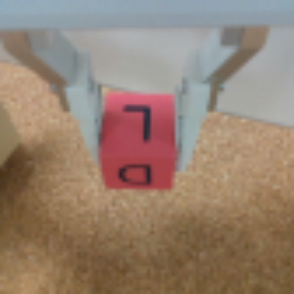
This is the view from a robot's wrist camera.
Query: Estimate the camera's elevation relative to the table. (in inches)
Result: 10.1 in
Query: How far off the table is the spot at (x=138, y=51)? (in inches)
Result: 1.5 in
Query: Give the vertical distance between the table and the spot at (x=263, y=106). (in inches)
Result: 0.7 in
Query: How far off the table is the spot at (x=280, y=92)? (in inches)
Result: 1.4 in
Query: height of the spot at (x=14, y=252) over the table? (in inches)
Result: 0.0 in
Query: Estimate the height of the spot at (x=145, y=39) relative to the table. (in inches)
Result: 2.0 in
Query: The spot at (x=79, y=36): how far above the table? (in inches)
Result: 1.4 in
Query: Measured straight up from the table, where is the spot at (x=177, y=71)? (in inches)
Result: 1.0 in
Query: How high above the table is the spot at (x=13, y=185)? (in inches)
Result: 0.0 in
